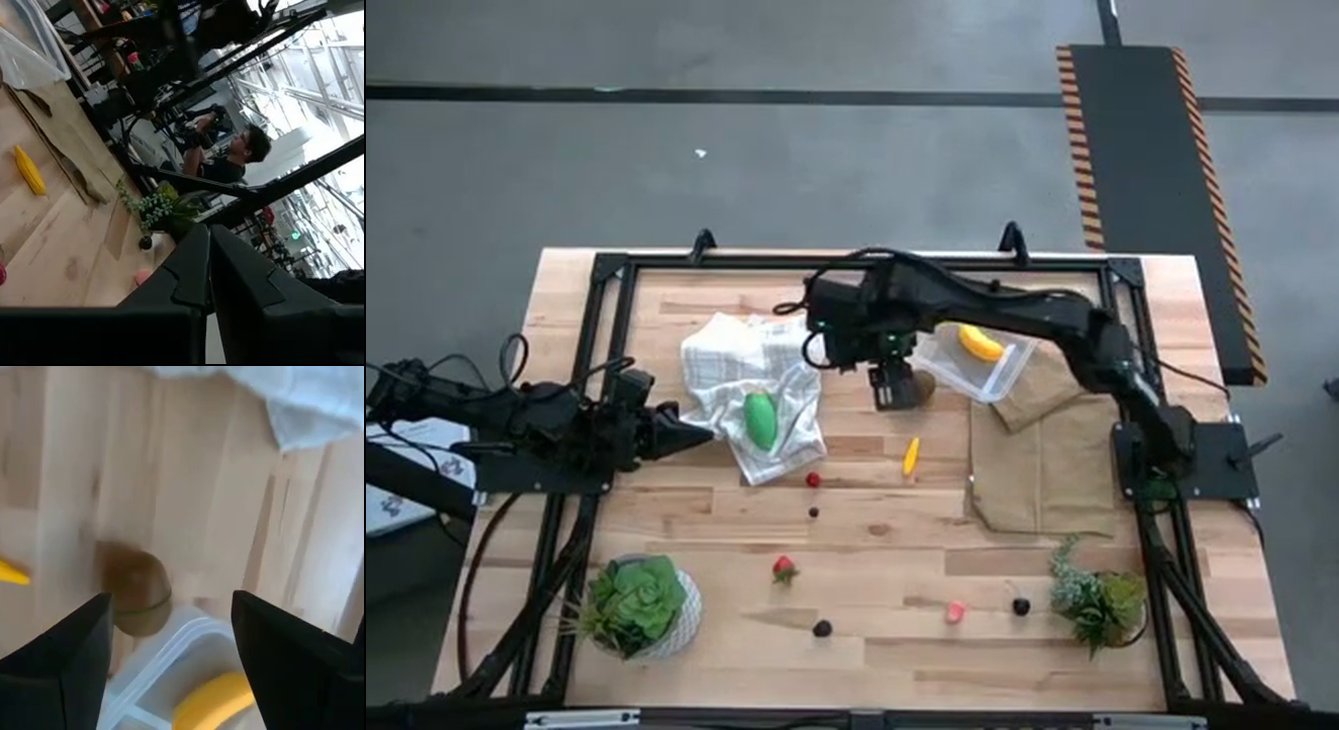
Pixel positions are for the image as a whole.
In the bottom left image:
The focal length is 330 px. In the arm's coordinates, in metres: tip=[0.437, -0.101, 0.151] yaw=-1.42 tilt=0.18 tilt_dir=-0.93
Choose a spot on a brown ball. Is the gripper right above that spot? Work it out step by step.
Brown ball: pixel (135, 586)
Where the gripper would land: (126, 518)
Gap right in the picture ≈ 0.001 m
Gap up in the picture ≈ -0.041 m
Picture right, in the arm's axes = (cos(yaw), sin(yaw)) = (cos(-1.42), sin(-1.42)) = (0.150, -0.989)
Picture up, in the arm's axes = (-sin(yaw), cos(yaw)) = (0.989, 0.150)
Move = gap right × picture right + gap up × picture up = 0.001 × (0.150, -0.989) + (-0.041) × (0.989, 0.150) = (-0.040, -0.007) m
Target = tip + move = (0.437, -0.101) + (-0.040, -0.007) = (0.397, -0.108) m
Distance to move = √((-0.040)² + (-0.007)²) = 0.041 m
Lined up (within 0.02 m)? 0.041 ≥ 0.02, so no
